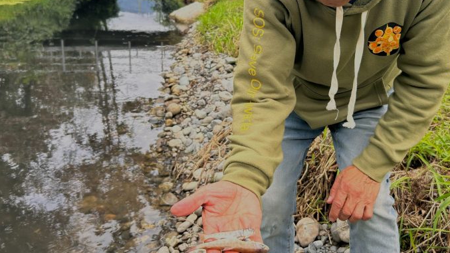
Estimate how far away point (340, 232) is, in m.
2.273
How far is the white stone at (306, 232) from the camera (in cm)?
232.4
